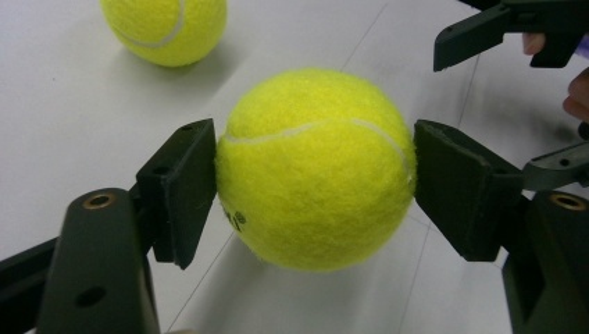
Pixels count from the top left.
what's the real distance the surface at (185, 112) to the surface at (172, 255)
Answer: 12.0 centimetres
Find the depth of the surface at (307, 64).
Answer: 21.7 centimetres
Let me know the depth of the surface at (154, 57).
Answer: 16.7 centimetres
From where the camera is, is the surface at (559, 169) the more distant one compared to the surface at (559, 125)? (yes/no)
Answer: no
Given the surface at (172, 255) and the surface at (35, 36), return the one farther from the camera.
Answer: the surface at (35, 36)
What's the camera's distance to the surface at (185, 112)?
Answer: 17.8 centimetres
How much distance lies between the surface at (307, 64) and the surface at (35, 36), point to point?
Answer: 17.1 centimetres
